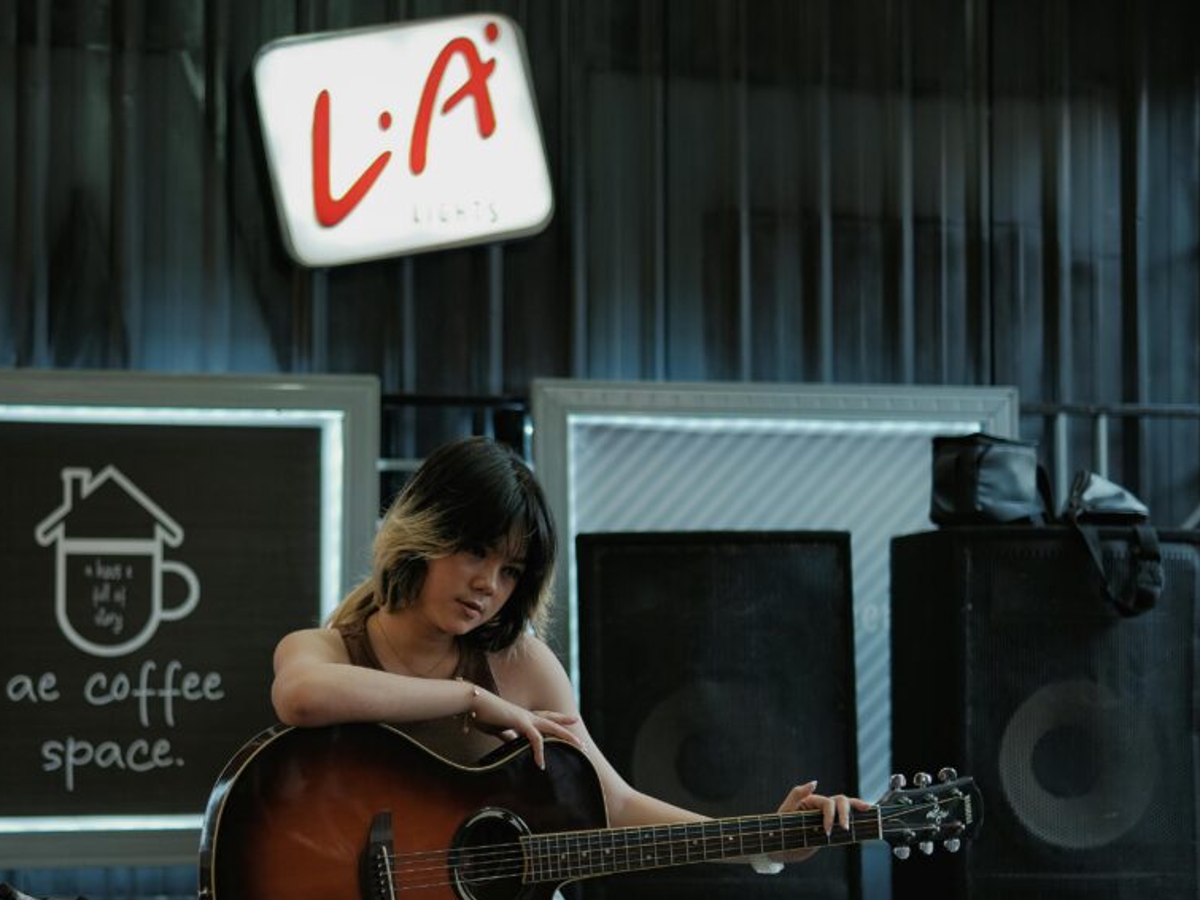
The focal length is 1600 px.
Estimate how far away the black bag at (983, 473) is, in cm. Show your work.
Opposite edges: (930, 490), (1051, 490)
True size ≈ 21.2 cm
Size in the image = 1051 − 930 = 121 px
Depth = focal length × true size ÷ size in the image = 1600 × 21.2 ÷ 121 = 280.3 cm
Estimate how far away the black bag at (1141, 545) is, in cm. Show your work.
Opposite edges: (1083, 471), (1148, 612)
True size ≈ 26.3 cm
Size in the image = √((1148 − 1083)² + (612 − 471)²) = 155 px
Depth = focal length × true size ÷ size in the image = 1600 × 26.3 ÷ 155 = 271.5 cm
